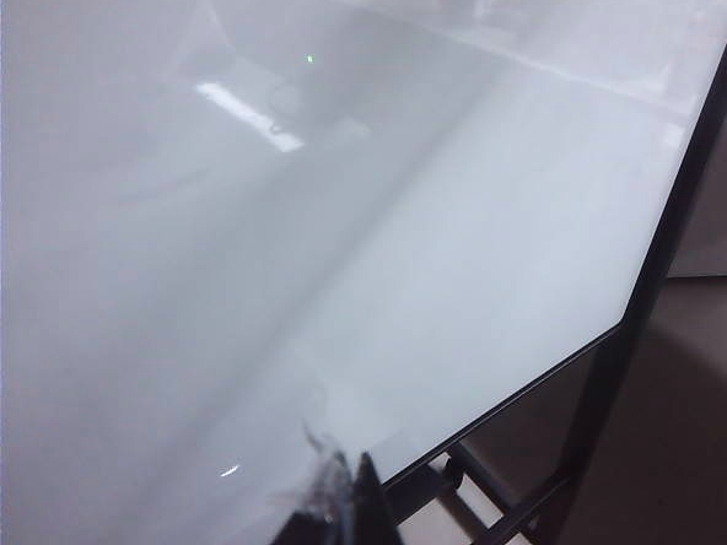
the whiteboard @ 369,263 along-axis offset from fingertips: 24.4 centimeters
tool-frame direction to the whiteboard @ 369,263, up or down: down
